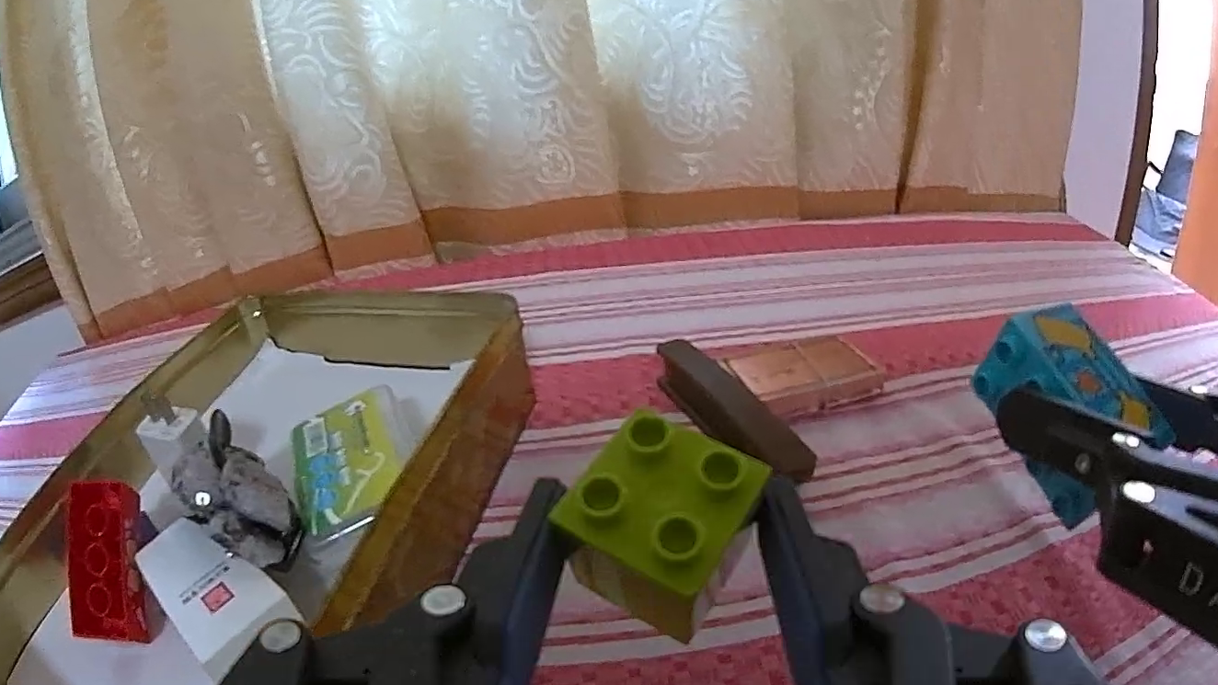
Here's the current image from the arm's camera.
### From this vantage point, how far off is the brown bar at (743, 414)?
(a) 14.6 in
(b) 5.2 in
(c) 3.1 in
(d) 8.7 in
(d)

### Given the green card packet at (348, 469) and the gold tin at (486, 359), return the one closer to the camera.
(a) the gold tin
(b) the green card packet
(b)

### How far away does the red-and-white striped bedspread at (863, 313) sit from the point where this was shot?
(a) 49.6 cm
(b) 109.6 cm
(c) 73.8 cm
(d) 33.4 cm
(d)

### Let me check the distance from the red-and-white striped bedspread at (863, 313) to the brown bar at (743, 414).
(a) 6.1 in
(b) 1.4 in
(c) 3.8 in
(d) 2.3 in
(a)

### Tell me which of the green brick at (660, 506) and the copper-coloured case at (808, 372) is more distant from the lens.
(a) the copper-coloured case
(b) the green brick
(a)

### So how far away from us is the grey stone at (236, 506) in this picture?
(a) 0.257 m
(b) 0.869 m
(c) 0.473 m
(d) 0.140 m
(d)

